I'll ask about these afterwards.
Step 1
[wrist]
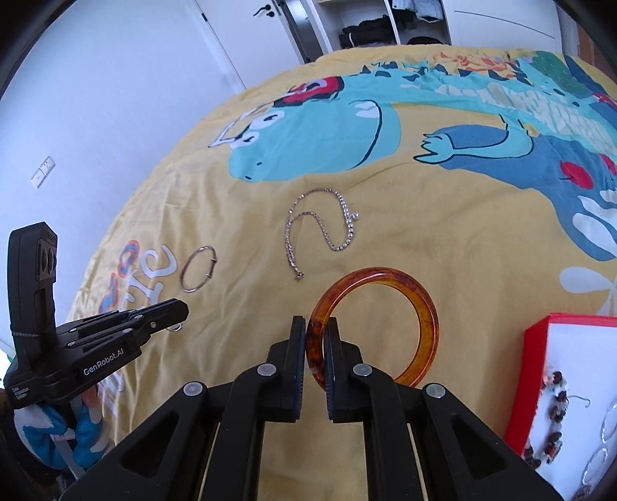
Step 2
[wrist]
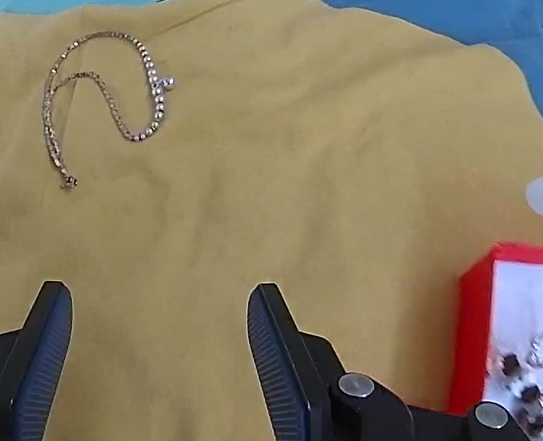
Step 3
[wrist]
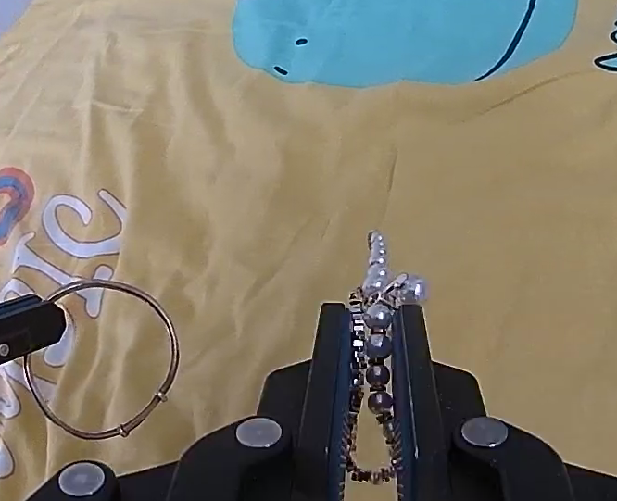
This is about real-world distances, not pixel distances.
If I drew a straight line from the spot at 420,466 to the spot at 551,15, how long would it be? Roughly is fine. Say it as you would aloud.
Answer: Thirty-eight centimetres
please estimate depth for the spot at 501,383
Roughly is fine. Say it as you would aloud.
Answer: Twenty-six centimetres
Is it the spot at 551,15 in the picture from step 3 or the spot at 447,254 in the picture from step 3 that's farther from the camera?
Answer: The spot at 551,15 in the picture from step 3
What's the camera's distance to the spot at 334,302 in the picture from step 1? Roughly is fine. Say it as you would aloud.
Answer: Twelve centimetres
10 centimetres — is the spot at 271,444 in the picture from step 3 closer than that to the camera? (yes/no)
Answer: Yes
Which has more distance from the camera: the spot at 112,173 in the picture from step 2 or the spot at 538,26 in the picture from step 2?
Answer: The spot at 538,26 in the picture from step 2
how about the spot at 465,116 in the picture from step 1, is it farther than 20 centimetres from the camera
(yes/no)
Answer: Yes
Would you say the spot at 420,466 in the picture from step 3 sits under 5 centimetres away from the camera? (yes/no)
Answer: No
